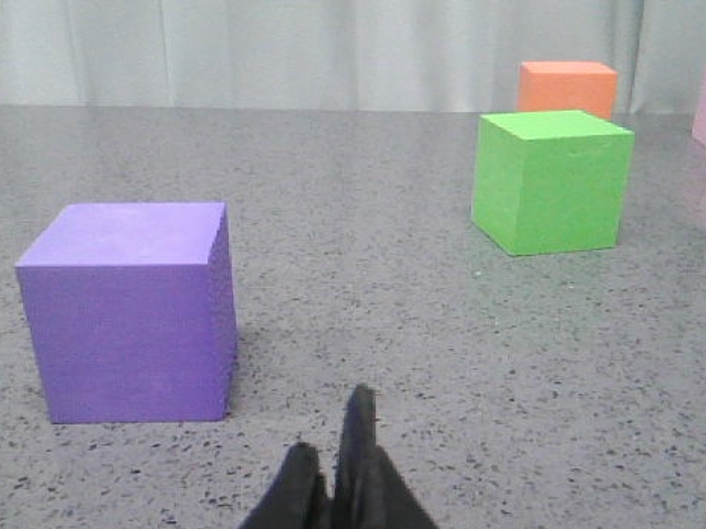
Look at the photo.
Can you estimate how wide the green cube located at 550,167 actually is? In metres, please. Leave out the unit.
0.082
